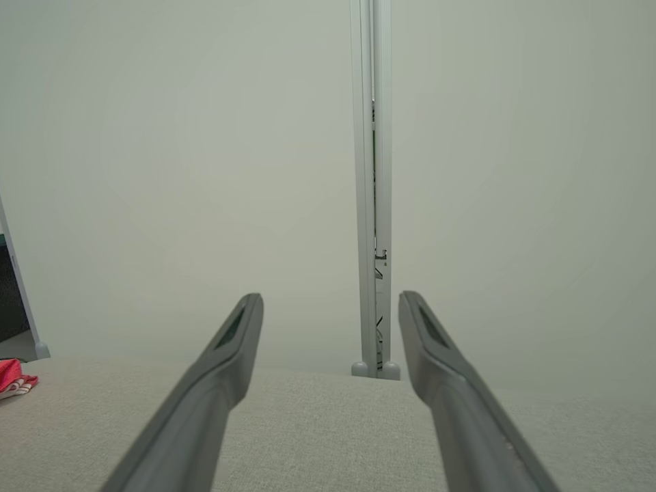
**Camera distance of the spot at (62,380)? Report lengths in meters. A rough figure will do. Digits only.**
0.51

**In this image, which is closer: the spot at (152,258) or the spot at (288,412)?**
spot at (288,412)

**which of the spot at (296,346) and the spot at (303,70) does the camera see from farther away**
spot at (296,346)

